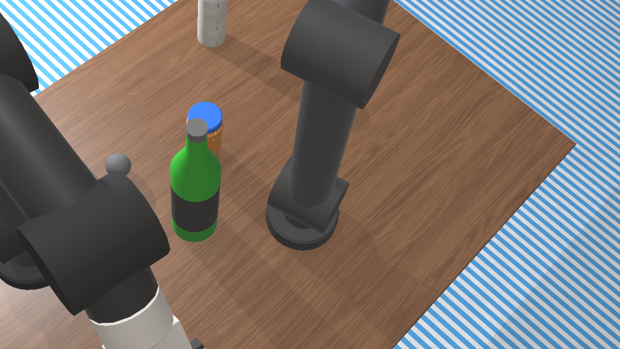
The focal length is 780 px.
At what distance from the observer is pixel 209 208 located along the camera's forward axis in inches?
47.60

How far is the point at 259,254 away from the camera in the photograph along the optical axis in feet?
4.293

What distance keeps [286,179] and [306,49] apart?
0.424 metres

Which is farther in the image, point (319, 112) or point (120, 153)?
point (120, 153)

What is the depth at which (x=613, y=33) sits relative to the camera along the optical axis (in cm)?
254.7

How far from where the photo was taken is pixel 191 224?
1241mm

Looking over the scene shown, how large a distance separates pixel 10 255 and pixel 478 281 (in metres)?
1.293

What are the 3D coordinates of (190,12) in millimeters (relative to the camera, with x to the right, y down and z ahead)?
(-236, -319, 1536)

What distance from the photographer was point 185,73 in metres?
1.464

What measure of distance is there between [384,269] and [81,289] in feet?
2.355

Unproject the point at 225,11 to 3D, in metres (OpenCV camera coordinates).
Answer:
(-0.156, -0.300, 1.428)

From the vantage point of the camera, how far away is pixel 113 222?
2.307 feet

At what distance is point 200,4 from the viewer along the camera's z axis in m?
1.406

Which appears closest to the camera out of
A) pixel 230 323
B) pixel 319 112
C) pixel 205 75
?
pixel 319 112

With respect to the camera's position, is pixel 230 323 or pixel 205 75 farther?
pixel 205 75

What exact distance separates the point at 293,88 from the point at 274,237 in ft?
1.041

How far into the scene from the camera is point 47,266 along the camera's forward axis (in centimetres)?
67.6
